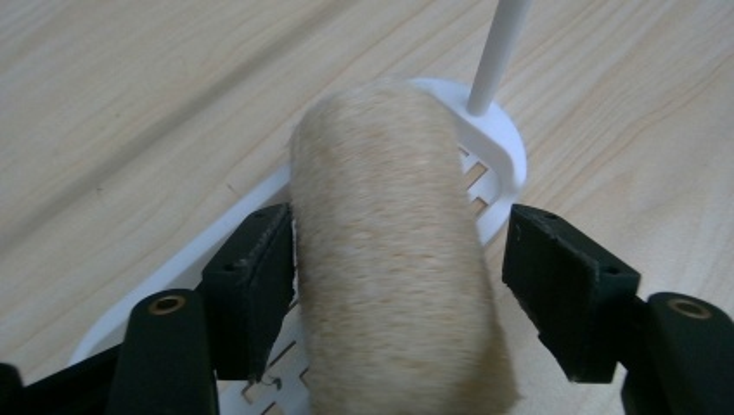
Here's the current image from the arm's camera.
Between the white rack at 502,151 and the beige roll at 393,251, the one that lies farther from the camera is the white rack.
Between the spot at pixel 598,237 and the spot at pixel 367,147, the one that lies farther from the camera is the spot at pixel 598,237.
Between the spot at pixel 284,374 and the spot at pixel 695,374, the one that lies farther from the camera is the spot at pixel 284,374.
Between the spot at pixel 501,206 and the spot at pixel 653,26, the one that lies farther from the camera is the spot at pixel 653,26.
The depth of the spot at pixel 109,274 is 132 mm.
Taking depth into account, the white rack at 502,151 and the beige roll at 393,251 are 66 mm apart.
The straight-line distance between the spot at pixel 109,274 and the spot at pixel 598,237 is 172 mm.
